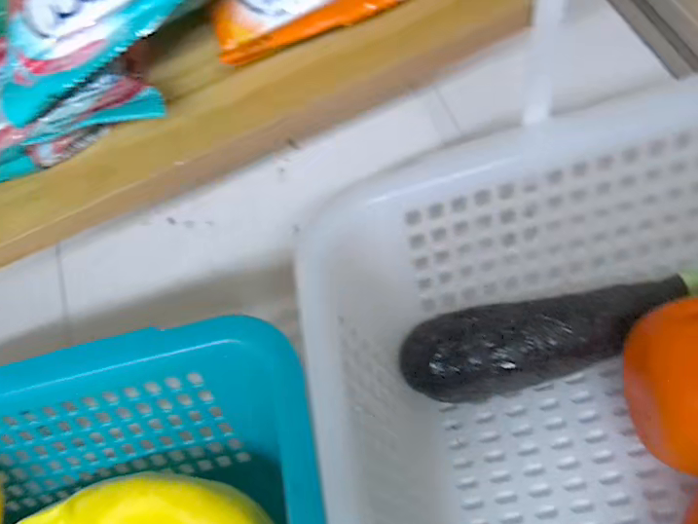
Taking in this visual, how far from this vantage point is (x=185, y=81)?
26.8cm

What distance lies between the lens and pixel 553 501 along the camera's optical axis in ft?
1.035

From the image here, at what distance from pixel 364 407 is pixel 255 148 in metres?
0.109

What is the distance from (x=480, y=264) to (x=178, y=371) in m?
0.151

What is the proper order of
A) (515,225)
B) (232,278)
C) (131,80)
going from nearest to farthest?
(131,80), (515,225), (232,278)

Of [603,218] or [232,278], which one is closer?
[603,218]

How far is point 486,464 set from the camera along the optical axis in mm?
327

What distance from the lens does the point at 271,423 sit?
304mm

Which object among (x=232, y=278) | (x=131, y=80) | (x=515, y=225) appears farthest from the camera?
(x=232, y=278)

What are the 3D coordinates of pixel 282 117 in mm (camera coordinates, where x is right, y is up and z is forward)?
(-26, 50, 249)

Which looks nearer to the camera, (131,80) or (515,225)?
(131,80)

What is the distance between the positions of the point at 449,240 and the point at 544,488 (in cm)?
12.0

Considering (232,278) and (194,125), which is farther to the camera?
(232,278)

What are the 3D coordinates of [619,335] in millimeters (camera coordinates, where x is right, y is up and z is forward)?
(122, -33, 320)

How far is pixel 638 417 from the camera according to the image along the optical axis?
0.298m

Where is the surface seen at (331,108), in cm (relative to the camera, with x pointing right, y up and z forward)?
(-0.8, 5.4, 25.4)

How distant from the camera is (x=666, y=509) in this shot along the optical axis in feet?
1.012

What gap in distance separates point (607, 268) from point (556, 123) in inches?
3.25

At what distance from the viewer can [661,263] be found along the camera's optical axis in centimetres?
34.3

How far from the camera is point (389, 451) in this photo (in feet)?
0.924

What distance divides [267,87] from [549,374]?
0.181m

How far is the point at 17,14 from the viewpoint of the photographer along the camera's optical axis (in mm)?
235

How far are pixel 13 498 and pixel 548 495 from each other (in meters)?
0.279
